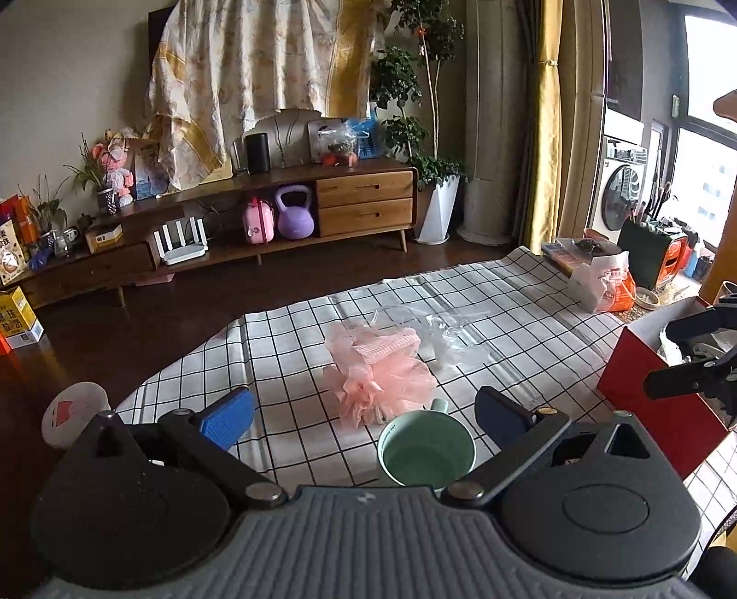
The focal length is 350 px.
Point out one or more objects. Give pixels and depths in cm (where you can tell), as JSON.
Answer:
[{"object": "wooden TV cabinet", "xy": [323, 208], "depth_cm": 154.7}, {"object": "checked cloth", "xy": [530, 300], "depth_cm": 57.3}, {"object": "pink mesh bath pouf", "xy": [380, 373]}, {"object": "mint green mug", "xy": [426, 449], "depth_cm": 30.6}, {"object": "red box", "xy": [643, 414]}]

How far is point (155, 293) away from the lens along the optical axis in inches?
60.33

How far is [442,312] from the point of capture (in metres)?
0.557

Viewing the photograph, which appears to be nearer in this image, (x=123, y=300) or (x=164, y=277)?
(x=123, y=300)

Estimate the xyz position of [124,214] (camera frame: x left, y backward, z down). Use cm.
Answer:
(112.5, -127.7, -42.4)

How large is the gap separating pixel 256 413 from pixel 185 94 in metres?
1.542

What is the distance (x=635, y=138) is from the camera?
1.544 m

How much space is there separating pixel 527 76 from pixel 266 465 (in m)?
1.919

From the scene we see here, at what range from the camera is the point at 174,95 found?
1161 mm

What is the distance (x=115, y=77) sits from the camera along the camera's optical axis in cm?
107.8

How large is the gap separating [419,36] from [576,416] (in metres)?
1.736

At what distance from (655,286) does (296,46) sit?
5.528 ft

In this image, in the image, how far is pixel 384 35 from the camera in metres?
1.380

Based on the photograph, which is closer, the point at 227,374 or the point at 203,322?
the point at 227,374

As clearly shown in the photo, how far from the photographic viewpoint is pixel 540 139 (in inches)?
55.48

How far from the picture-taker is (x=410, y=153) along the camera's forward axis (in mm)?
1659

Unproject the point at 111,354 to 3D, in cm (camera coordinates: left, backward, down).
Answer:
(108.5, -116.8, 20.7)

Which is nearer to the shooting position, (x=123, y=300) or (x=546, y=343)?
(x=546, y=343)
